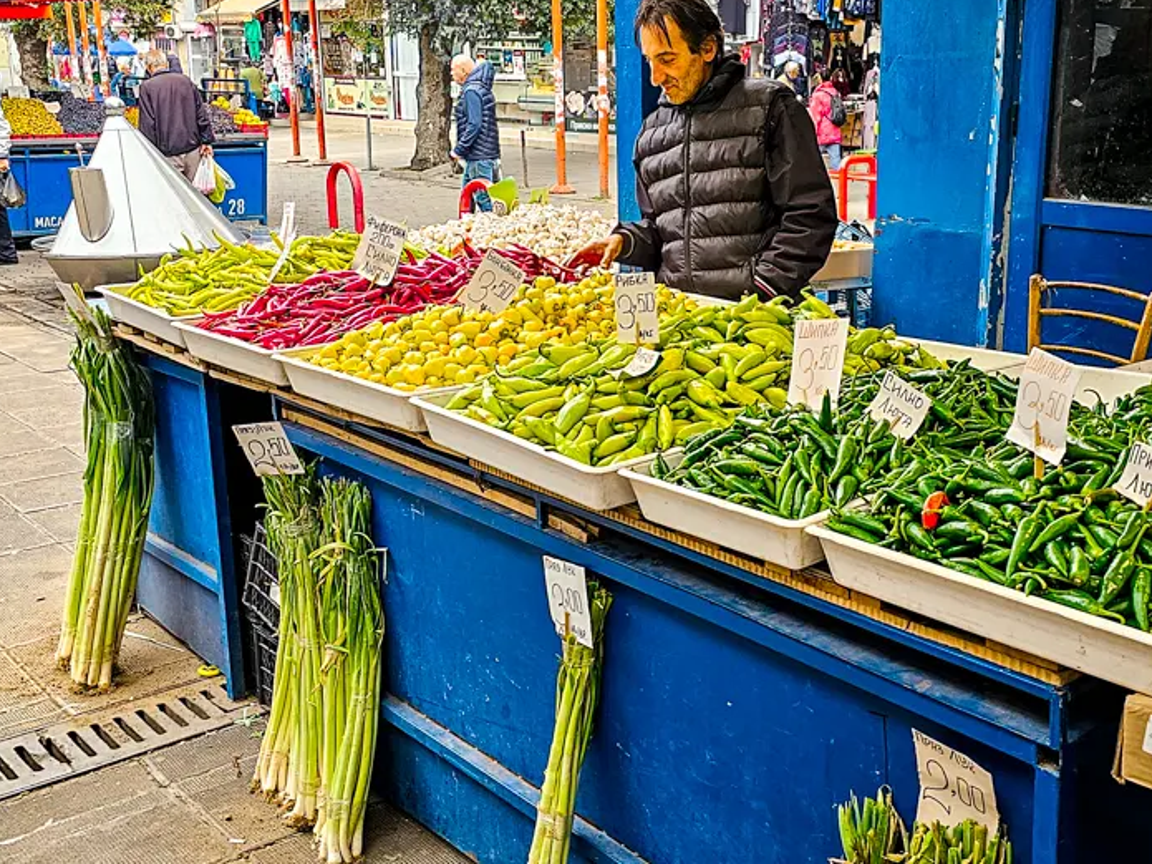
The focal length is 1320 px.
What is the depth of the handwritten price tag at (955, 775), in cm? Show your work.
Edge pixels: (917, 730), (917, 823)
Physical span ~ 15.5 cm
Span in the image = 823 - 730 = 93 px
Distance = focal length * physical span / span in the image = 1320 * 15.5 / 93 = 220.0 cm
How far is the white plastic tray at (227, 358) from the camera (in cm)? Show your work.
Edge pixels: (181, 338), (284, 370)
Physical span ~ 32.3 cm
Span in the image = sqrt((284 - 181)**2 + (370 - 338)**2) = 108 px
Distance = focal length * physical span / span in the image = 1320 * 32.3 / 108 = 394.8 cm
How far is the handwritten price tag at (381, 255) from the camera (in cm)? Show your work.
Edge pixels: (390, 221), (370, 282)
Physical span ~ 20.8 cm
Span in the image = sqrt((390 - 370)**2 + (282 - 221)**2) = 64 px
Distance = focal length * physical span / span in the image = 1320 * 20.8 / 64 = 429.0 cm
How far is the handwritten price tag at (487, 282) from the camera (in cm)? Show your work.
Edge pixels: (501, 255), (466, 309)
Physical span ~ 18.8 cm
Span in the image = sqrt((501 - 466)**2 + (309 - 255)**2) = 64 px
Distance = focal length * physical span / span in the image = 1320 * 18.8 / 64 = 387.8 cm
